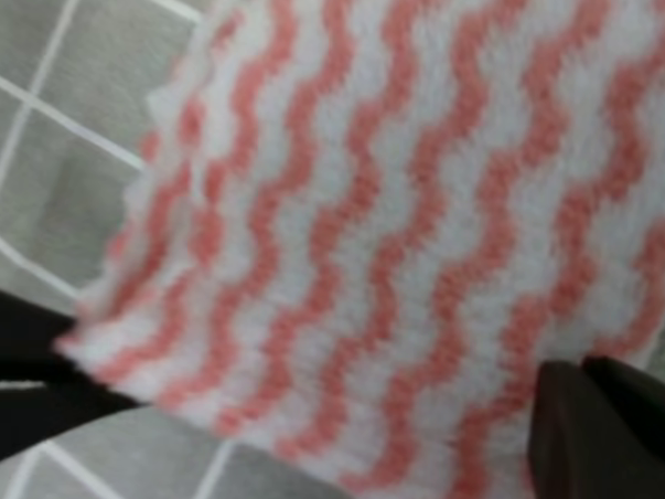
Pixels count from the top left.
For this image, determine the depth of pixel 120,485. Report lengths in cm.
around 19.1 cm
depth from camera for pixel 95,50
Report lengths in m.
around 0.200 m
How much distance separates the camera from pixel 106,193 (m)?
around 0.195 m
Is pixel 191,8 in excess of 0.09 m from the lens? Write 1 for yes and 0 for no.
1
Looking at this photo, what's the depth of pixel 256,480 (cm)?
around 17.7 cm
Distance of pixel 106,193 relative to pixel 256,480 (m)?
around 0.092 m
